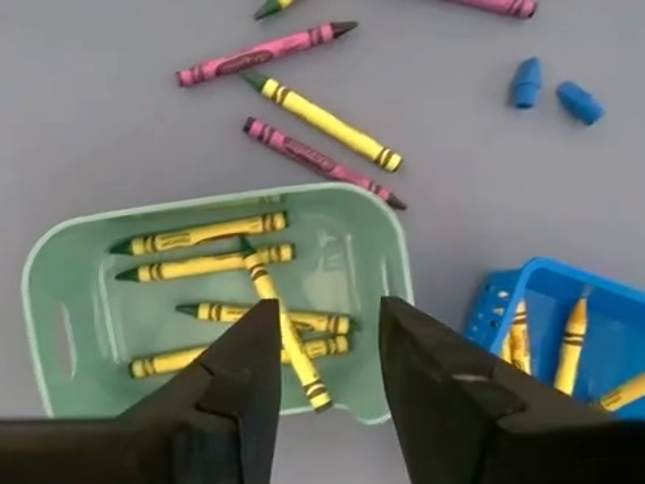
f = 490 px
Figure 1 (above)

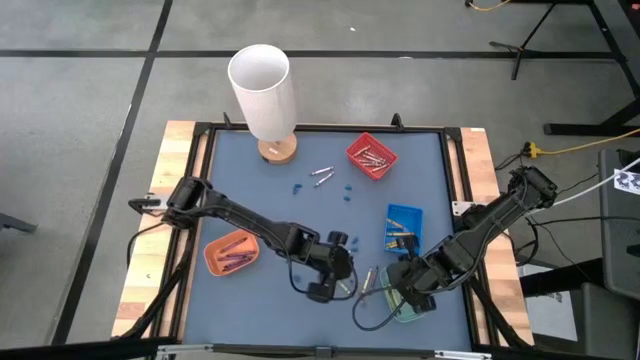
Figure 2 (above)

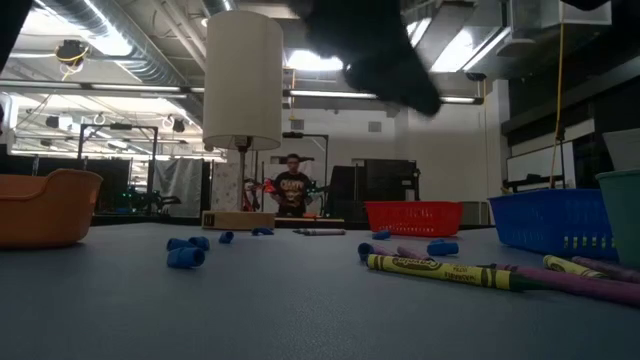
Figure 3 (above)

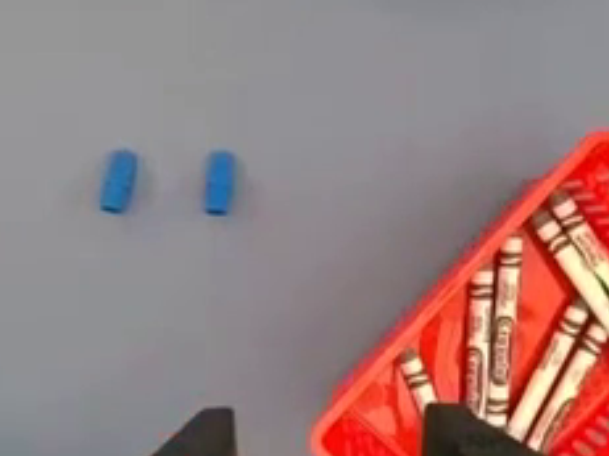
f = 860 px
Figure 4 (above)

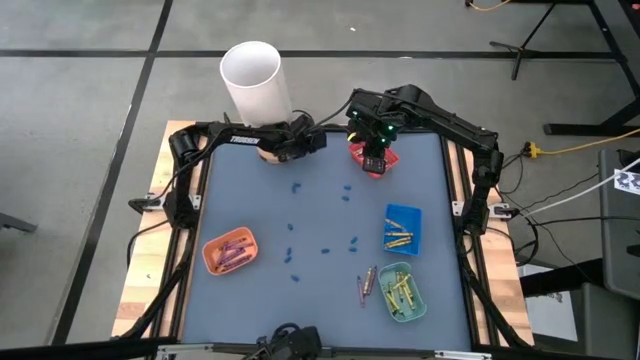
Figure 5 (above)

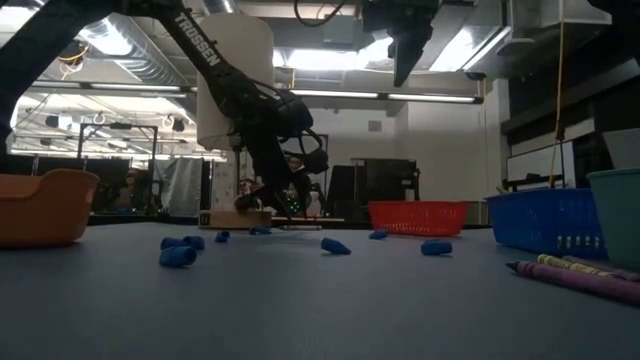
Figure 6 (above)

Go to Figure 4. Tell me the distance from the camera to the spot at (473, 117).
35.6 cm
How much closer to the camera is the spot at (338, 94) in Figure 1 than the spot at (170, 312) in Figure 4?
9.6 cm
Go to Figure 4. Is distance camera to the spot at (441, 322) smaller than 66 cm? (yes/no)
yes
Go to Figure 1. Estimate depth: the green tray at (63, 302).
20.9 cm
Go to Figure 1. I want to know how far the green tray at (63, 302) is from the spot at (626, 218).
28.6 cm
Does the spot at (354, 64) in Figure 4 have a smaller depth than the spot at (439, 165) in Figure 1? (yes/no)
no
